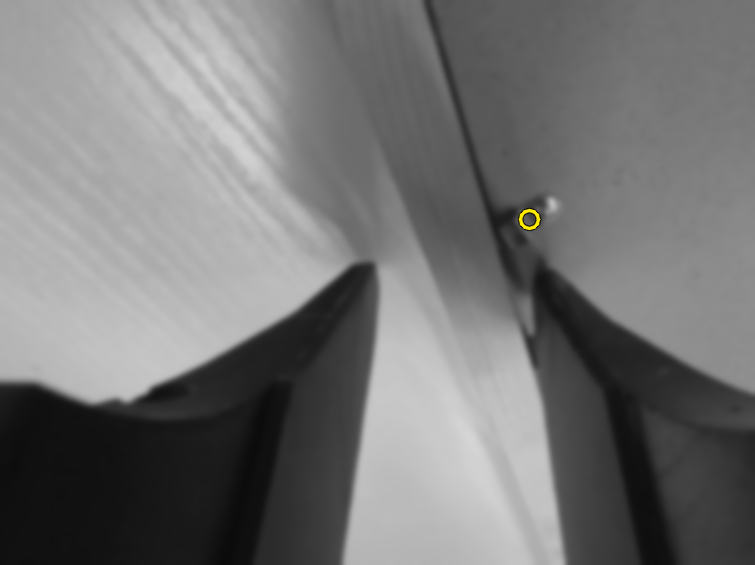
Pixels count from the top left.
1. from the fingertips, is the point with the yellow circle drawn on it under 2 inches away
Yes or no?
yes
